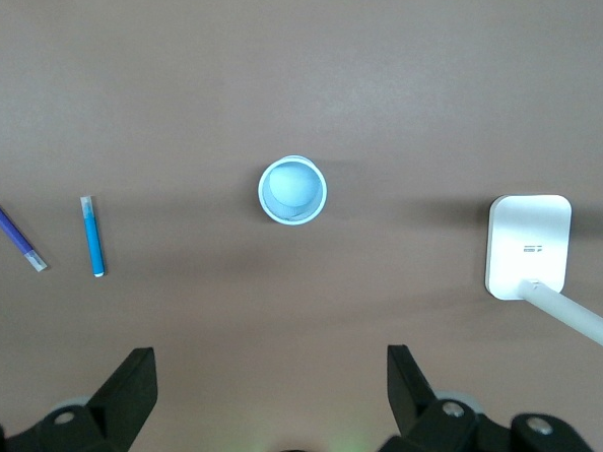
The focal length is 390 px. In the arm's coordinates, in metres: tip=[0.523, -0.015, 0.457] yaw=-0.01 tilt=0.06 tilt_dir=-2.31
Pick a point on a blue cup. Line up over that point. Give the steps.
Blue cup: pixel (291, 190)
Spot straight below the gripper: (300, 201)
Offset right in the image ≈ -0.013 m
Offset up in the image ≈ 0.017 m
Image right, in the arm's axes = (cos(yaw), sin(yaw)) = (cos(-0.01), sin(-0.01)) = (1.000, -0.010)
Image up, in the arm's axes = (-sin(yaw), cos(yaw)) = (0.010, 1.000)
Move = offset right × image right + offset up × image up = -0.013 × (1.000, -0.010) + 0.017 × (0.010, 1.000) = (-0.013, 0.017) m
New position = tip + move = (0.523, -0.015) + (-0.013, 0.017) = (0.510, 0.002) m
Distance to move = √((-0.013)² + 0.017²) = 0.021 m
Lined up before the move (within 0.02 m)? 0.021 ≥ 0.02, so no
